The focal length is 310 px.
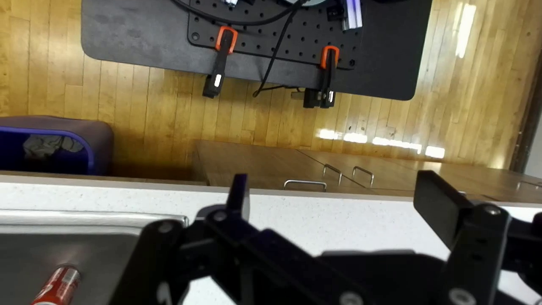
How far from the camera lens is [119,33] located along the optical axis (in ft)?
1.575

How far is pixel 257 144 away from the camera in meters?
1.491

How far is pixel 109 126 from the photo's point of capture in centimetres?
127.0

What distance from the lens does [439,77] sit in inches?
69.71

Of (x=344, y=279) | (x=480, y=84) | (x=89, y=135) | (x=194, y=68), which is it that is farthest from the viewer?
(x=480, y=84)

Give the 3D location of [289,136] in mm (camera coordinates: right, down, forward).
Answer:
(80, -85, 1532)

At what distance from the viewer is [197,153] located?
3.728 ft

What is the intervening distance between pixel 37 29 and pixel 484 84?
89.43 inches

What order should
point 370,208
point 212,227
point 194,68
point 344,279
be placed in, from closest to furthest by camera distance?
1. point 344,279
2. point 212,227
3. point 194,68
4. point 370,208

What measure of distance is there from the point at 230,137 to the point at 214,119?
4.28 inches

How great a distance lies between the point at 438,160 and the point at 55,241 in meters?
1.905

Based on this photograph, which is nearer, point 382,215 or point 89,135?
point 382,215

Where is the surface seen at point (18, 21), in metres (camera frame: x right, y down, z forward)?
(-0.929, -0.482, 1.135)

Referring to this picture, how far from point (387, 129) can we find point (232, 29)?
1.390 meters

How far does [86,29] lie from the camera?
0.467 meters

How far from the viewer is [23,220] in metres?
0.456

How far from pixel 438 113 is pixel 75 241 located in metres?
1.857

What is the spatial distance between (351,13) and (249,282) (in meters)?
0.568

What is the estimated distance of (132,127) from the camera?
4.297 feet

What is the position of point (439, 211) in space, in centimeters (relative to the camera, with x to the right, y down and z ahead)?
(7.4, 2.6, 13.8)

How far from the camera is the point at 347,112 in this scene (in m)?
1.614

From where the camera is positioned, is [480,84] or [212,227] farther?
[480,84]

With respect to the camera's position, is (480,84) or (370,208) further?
(480,84)
